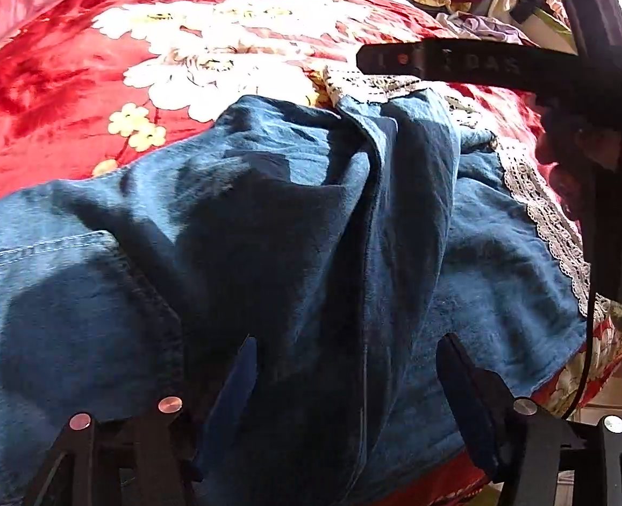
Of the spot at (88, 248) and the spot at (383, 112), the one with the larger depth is the spot at (383, 112).
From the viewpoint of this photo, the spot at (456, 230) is 0.185 m away.
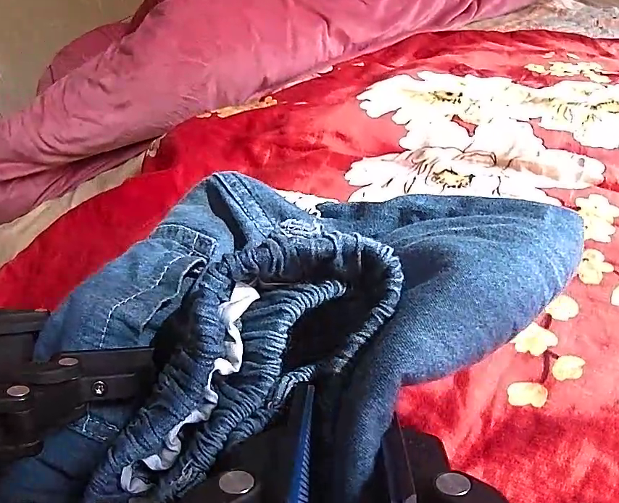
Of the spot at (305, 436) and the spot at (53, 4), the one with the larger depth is the spot at (53, 4).
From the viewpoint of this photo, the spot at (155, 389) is 0.120 m away.
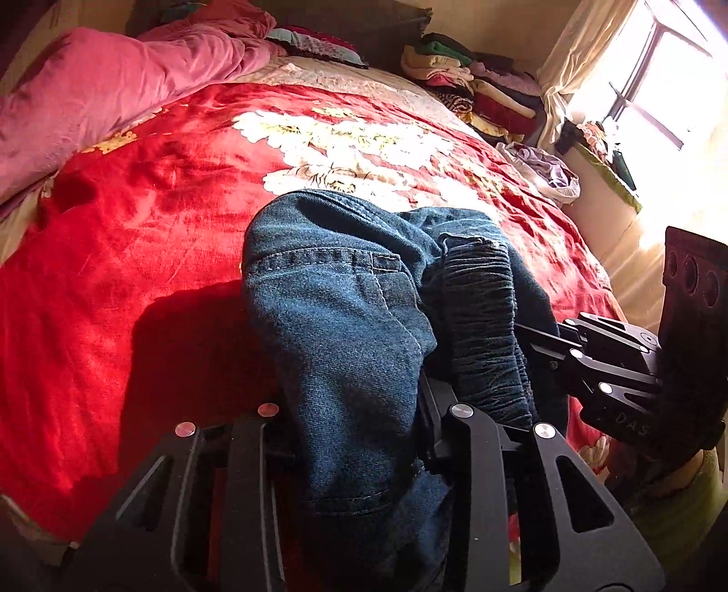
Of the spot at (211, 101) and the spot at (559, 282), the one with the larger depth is the spot at (211, 101).
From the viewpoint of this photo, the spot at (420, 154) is 0.395 m away.
